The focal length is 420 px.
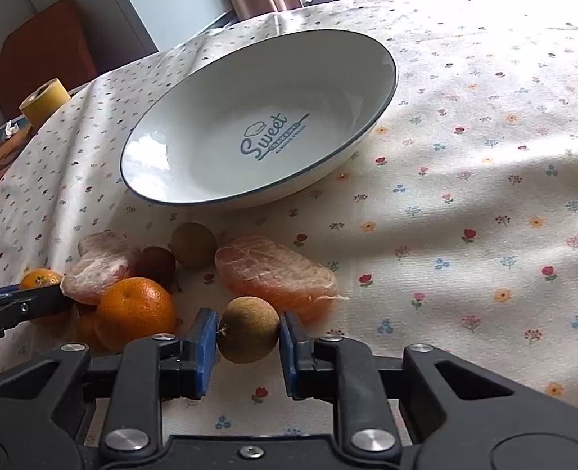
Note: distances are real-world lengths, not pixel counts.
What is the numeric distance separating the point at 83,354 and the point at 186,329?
0.136 metres

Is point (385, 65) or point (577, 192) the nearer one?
point (577, 192)

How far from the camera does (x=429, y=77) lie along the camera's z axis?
0.974 ft

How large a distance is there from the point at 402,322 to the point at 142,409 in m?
0.137

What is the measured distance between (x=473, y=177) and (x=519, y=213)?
0.111 feet

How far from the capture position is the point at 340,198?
24.3cm

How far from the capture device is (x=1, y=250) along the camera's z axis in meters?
0.348

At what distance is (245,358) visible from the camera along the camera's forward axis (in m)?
0.132

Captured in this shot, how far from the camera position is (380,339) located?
17.9cm

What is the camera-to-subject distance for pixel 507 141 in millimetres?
226

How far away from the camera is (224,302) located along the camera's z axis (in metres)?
0.221

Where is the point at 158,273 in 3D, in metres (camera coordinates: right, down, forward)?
(-0.074, 0.022, 0.230)

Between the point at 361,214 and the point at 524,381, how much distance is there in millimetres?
124

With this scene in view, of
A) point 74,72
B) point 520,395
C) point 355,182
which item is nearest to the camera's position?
point 520,395

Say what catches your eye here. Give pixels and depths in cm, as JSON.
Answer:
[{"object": "small brown round fruit", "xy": [248, 330], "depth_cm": 13.1}, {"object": "empty white bowl", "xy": [261, 123], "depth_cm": 32.0}]

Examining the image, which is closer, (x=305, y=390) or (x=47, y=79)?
(x=305, y=390)

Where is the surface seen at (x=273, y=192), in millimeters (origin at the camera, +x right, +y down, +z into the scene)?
(-8, -22, 220)

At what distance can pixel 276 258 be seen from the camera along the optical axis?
210 mm
